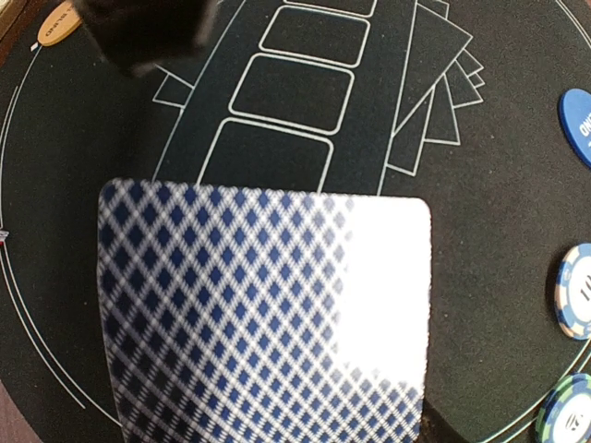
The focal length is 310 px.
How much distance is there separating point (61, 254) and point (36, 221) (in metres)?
0.027

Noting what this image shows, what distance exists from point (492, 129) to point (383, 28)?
0.070 m

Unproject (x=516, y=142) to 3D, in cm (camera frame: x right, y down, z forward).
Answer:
(9.4, -3.9, 11.2)

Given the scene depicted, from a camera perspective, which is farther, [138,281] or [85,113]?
[85,113]

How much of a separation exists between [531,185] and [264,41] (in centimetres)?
13.5

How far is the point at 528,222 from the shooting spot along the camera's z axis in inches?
4.17

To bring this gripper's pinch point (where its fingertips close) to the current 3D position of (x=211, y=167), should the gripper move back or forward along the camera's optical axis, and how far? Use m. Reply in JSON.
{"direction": "forward", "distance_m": 0.021}

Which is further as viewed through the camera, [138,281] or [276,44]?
[276,44]

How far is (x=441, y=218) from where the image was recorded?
0.108 meters

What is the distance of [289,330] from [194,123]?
0.099 meters

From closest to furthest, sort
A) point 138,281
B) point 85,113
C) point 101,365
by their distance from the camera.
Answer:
point 138,281 → point 101,365 → point 85,113

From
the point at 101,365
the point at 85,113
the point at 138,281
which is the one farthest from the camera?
the point at 85,113

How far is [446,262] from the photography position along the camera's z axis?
10.5 centimetres

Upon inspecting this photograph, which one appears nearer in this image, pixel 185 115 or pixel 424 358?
pixel 424 358

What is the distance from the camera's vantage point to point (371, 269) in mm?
57

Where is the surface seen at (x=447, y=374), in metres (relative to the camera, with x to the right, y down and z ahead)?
(0.053, 0.053, 0.098)

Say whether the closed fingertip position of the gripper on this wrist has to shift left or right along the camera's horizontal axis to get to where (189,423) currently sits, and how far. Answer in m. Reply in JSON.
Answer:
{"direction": "left", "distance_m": 0.023}

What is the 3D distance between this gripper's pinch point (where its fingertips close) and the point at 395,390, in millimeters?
45

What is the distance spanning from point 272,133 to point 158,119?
0.052 meters

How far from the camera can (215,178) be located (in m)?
0.113

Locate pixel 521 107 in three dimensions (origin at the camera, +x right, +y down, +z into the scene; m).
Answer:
(0.103, -0.059, 0.115)

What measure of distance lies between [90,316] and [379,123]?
143 millimetres

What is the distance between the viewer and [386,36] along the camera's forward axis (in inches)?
4.84

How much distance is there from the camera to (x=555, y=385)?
93 mm

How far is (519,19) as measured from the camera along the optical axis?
126 millimetres

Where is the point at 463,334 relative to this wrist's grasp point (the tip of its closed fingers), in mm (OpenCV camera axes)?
(58, -15, 7)

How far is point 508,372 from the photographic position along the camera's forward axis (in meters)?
0.096
